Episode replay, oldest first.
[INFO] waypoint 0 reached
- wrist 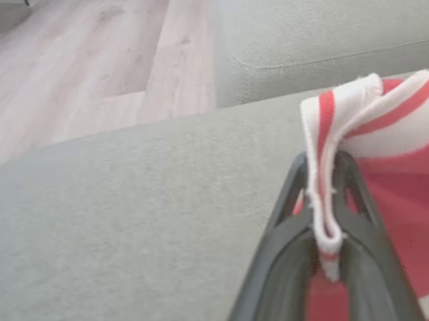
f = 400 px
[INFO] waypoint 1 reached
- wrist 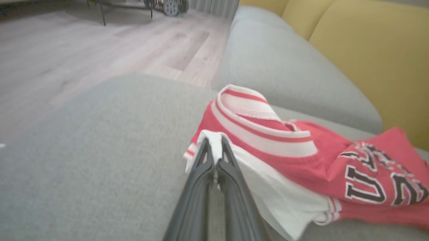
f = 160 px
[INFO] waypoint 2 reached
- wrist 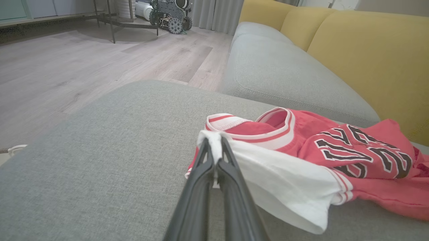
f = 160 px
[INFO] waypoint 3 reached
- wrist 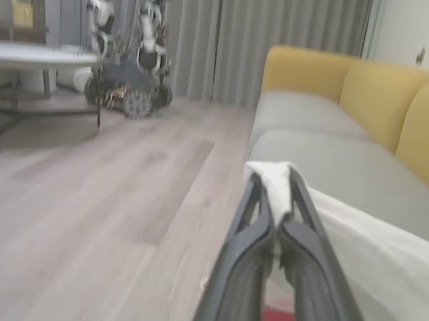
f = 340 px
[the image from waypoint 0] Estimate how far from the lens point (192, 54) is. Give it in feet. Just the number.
4.6

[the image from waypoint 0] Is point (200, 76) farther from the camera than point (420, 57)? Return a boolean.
True

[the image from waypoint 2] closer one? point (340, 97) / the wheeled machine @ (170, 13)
point (340, 97)

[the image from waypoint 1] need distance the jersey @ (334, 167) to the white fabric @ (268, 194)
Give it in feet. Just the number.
0.2

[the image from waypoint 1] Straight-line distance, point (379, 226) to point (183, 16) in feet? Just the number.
9.4

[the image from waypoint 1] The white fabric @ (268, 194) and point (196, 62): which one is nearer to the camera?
white fabric @ (268, 194)

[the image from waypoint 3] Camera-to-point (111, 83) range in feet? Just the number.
9.2

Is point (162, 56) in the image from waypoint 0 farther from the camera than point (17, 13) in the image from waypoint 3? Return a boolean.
False

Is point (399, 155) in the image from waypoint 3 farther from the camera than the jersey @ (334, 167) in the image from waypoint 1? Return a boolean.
True

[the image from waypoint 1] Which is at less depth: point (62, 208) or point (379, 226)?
point (62, 208)

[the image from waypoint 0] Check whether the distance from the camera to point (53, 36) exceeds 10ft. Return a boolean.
False

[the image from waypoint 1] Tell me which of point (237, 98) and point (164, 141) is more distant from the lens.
point (164, 141)

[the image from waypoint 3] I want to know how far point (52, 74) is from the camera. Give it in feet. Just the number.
10.0

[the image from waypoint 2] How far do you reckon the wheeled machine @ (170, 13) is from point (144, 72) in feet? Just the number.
5.8

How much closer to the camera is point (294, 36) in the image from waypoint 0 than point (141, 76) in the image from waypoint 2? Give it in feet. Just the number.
2.0

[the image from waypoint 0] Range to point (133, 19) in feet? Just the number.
5.8

